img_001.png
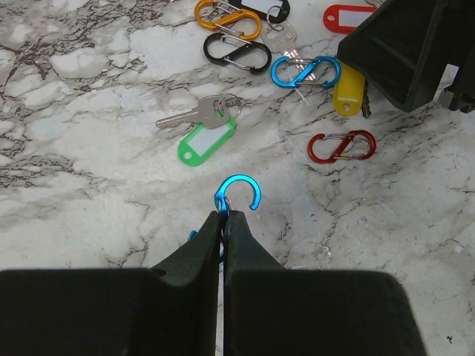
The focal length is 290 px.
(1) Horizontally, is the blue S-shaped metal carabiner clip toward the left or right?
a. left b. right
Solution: b
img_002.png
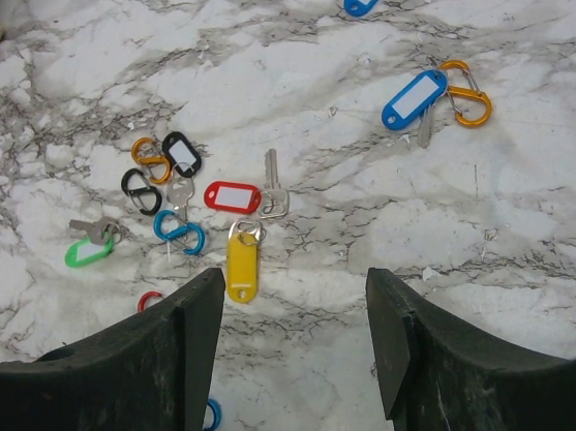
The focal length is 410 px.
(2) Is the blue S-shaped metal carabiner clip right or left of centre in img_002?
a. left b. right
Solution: a
